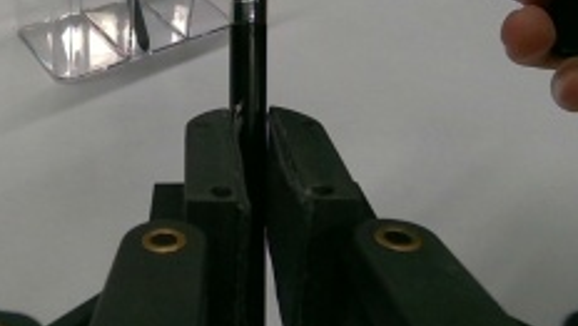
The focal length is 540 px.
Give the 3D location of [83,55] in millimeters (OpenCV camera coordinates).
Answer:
(-108, -56, 269)

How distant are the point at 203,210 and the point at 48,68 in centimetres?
23.5

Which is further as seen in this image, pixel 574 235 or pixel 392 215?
pixel 574 235

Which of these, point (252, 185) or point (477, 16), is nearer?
point (252, 185)

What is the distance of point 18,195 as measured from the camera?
0.219m

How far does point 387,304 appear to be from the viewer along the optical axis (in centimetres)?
6.4

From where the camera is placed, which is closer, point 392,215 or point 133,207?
point 133,207

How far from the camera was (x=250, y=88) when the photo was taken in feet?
0.296

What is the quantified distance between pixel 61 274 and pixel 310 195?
0.159 m

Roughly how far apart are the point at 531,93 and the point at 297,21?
0.155m

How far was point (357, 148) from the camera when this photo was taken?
0.295 meters

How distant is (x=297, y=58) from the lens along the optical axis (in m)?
0.337

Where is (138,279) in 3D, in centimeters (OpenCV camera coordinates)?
(-1.8, 1.4, 6.2)

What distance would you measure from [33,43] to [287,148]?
242mm

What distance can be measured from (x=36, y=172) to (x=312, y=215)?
0.192m

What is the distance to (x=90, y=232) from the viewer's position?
217 millimetres

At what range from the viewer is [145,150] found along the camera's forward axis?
0.256 metres

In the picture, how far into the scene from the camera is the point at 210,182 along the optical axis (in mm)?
78

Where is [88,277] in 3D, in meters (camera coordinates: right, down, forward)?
(-0.078, 0.045, 0.205)

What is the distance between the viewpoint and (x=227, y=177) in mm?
79

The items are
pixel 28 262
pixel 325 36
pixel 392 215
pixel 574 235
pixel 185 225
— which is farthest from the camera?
pixel 325 36

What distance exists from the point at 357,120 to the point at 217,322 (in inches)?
9.49

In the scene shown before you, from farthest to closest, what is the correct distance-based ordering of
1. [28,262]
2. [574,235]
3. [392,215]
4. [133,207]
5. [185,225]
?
[574,235]
[392,215]
[133,207]
[28,262]
[185,225]
